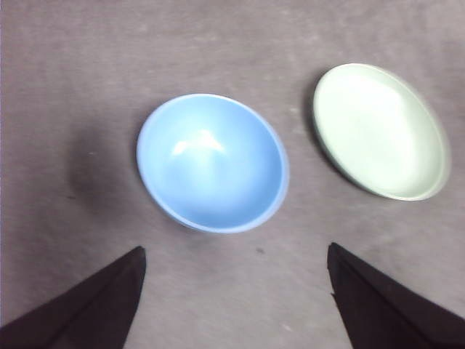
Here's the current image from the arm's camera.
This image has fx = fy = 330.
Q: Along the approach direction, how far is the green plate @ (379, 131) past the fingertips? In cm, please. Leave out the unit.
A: 34
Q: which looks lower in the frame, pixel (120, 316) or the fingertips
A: pixel (120, 316)
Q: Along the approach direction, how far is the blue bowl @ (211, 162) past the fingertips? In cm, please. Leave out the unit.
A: 22
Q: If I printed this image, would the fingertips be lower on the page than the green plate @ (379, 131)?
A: yes
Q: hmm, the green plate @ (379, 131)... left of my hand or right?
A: right
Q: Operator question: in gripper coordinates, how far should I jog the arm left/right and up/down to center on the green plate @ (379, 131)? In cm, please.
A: right 19 and down 3
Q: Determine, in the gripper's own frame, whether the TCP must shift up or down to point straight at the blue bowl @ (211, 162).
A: down
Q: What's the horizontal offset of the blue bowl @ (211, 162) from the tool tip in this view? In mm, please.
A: left 28
